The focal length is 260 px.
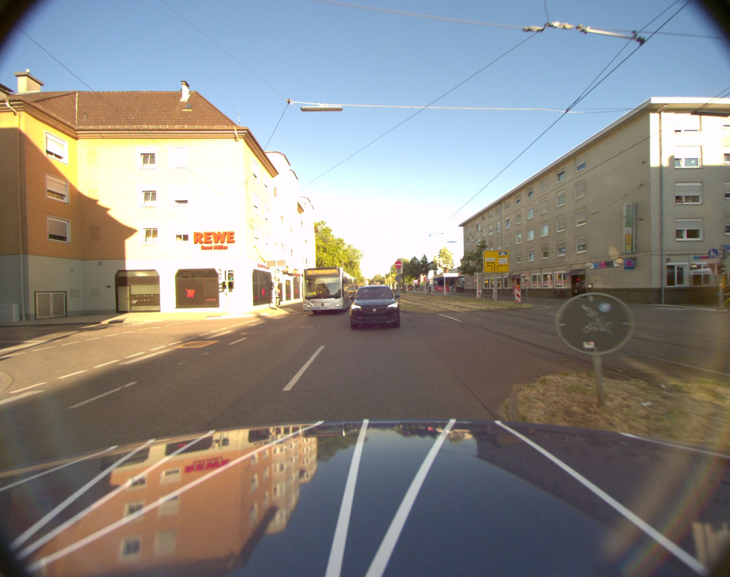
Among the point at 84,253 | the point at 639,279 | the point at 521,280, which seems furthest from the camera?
the point at 521,280

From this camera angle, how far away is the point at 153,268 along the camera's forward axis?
18928mm

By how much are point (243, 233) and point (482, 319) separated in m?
17.1

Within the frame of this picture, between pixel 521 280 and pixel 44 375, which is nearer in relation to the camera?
pixel 44 375

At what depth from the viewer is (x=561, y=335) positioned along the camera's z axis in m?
2.84

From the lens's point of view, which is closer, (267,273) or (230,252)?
(230,252)

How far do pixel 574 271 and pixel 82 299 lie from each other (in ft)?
141

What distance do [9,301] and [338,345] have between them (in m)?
22.8

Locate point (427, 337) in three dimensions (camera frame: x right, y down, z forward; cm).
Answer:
(198, 147, 825)

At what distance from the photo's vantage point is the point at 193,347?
8.00 metres

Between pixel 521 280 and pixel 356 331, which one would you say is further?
pixel 521 280

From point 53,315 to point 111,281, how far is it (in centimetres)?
359

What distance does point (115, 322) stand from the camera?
49.7 ft

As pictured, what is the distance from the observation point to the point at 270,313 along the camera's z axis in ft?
61.4

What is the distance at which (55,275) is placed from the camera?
56.3ft

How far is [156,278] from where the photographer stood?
19027 mm

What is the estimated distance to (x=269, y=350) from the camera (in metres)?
7.28

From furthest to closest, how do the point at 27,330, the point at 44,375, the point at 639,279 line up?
the point at 639,279 > the point at 27,330 > the point at 44,375

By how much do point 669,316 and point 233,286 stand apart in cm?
2579

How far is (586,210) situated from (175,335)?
110 ft

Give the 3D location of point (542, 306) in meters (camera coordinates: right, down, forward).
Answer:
(13.39, 1.16, 19.52)

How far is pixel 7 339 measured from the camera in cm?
1025

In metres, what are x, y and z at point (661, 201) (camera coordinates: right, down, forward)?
(22.13, -6.74, 19.25)
